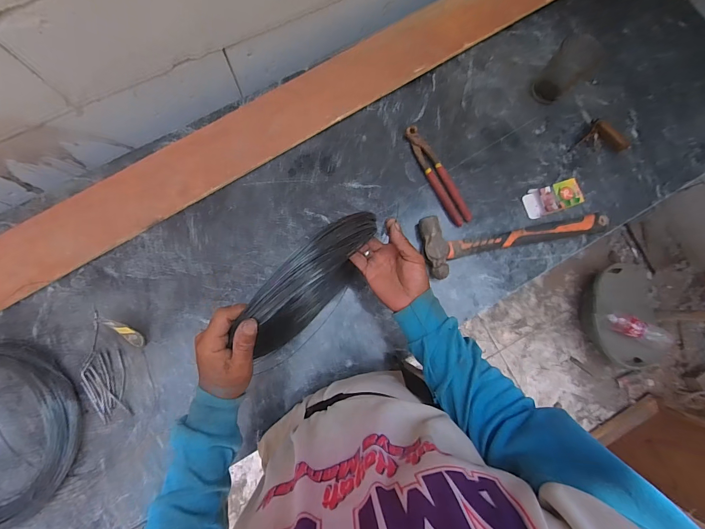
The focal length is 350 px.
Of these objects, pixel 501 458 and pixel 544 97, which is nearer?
pixel 501 458

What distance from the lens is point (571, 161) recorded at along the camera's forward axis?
0.709 meters

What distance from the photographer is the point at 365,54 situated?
2.325ft

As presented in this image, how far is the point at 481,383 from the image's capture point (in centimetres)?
41.7

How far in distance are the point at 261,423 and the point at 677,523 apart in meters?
0.549

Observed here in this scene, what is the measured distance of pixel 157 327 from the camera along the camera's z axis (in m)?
0.636

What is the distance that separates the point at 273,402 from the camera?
618mm

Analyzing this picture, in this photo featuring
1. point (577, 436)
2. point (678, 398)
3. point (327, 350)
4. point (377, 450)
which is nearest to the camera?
point (377, 450)

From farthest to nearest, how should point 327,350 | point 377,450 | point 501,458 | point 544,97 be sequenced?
point 544,97 → point 327,350 → point 501,458 → point 377,450

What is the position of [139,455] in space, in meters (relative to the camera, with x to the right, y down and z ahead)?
(-0.364, 0.327, 0.593)

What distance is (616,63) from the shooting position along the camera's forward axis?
2.371ft

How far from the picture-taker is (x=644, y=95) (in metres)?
0.728

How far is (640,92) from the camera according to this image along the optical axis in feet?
2.389

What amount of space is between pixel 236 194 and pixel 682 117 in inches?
36.66

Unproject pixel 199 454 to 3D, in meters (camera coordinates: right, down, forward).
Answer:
(-0.166, 0.207, 0.378)

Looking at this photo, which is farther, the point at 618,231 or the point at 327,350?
the point at 618,231

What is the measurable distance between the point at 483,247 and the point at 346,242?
0.365 meters

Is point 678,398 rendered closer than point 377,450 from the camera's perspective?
No

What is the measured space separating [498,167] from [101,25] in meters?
0.740

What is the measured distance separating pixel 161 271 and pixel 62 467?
1.151ft

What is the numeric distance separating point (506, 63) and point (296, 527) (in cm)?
87.1

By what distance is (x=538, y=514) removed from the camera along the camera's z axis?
0.225 meters

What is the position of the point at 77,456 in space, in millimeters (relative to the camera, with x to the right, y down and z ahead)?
(-463, 324, 585)
